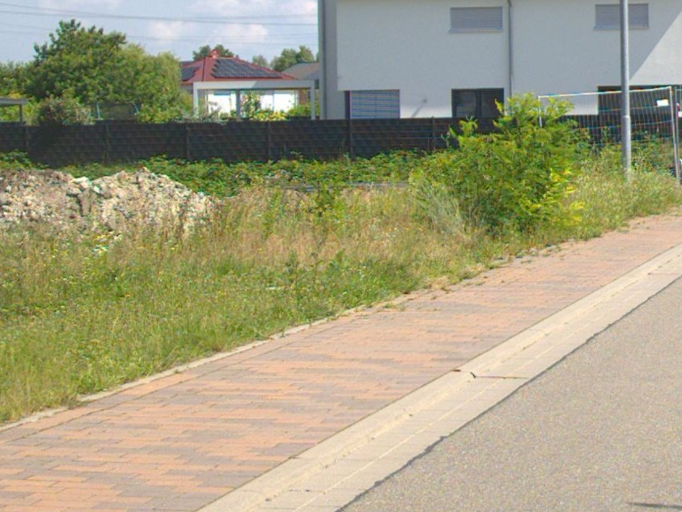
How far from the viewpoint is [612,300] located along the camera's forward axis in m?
22.0

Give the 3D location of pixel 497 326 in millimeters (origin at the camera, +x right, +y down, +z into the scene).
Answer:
(1087, 484, 19280)

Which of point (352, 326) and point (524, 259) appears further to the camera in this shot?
point (524, 259)

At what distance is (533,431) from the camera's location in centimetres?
1342

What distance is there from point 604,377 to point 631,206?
18.1 m

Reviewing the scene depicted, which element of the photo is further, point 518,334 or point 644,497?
point 518,334

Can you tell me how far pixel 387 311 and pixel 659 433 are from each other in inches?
307

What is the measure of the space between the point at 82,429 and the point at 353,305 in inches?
302

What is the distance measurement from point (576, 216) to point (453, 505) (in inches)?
776

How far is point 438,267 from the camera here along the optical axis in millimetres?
24539

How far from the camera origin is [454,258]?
2526 cm

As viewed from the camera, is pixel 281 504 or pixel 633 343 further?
pixel 633 343

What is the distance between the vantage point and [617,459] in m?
12.4

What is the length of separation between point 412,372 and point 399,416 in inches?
95.4

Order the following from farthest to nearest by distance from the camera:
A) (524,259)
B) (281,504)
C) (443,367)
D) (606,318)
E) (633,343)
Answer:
(524,259)
(606,318)
(633,343)
(443,367)
(281,504)

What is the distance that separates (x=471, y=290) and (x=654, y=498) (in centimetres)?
1203

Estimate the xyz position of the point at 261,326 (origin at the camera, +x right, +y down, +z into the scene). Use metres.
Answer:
(-0.52, 0.46, 18.24)

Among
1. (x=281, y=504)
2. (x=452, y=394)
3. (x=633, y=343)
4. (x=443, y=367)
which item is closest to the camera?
(x=281, y=504)

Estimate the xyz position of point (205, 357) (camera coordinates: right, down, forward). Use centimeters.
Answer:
(-81, 61, 1686)

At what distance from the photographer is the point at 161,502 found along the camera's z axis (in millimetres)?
10798

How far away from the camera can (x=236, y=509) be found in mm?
10654

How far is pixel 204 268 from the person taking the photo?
75.9 feet

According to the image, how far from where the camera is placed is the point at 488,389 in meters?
15.4
